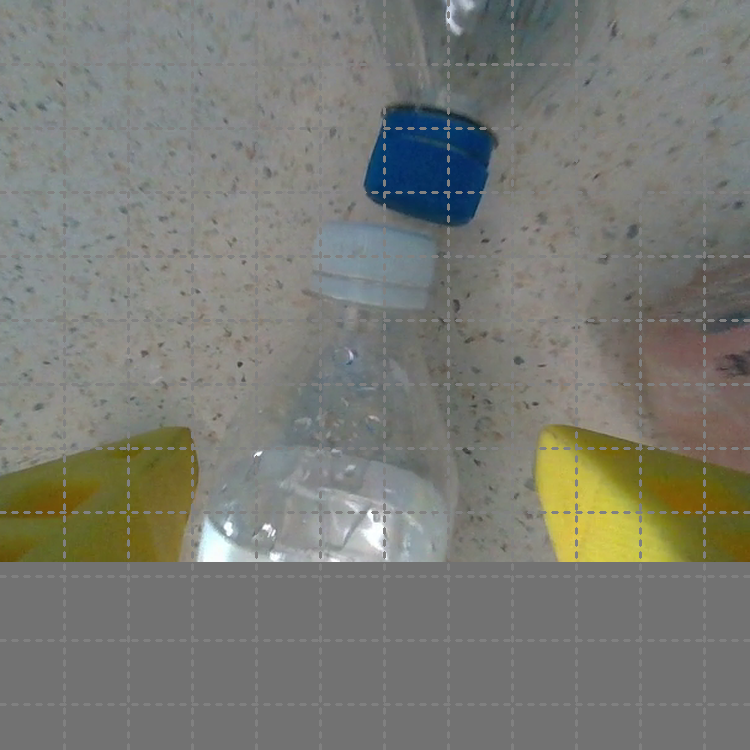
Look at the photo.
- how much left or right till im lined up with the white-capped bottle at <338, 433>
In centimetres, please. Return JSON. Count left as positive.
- {"left_cm": 0.6}
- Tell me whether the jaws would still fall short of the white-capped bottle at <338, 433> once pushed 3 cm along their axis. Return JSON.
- {"estimate": false}
